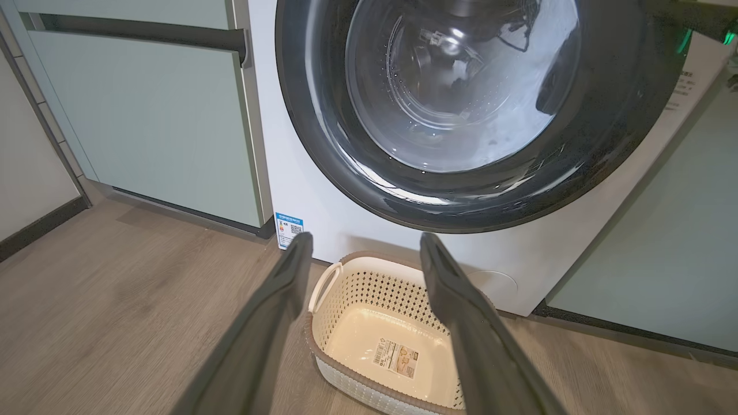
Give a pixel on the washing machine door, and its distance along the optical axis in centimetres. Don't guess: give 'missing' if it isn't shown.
x=605, y=144, 33.0cm

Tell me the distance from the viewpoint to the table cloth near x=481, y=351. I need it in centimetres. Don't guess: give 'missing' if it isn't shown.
missing

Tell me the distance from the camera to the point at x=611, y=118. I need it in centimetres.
31.6

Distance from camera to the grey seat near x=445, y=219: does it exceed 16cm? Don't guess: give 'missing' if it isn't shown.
missing

